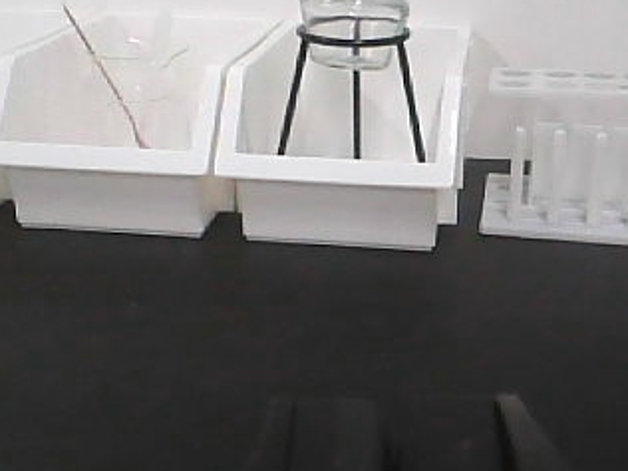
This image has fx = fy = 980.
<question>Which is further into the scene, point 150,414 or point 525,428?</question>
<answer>Point 150,414.</answer>
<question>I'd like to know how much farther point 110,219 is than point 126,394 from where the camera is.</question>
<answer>Around 18.4 cm.</answer>
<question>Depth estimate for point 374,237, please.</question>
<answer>Around 65.4 cm.</answer>
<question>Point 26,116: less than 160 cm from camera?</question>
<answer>Yes.</answer>
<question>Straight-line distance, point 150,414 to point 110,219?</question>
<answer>Around 23.1 cm.</answer>
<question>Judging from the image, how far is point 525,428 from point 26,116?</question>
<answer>Around 64.0 cm.</answer>
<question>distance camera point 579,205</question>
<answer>Around 68.6 cm.</answer>
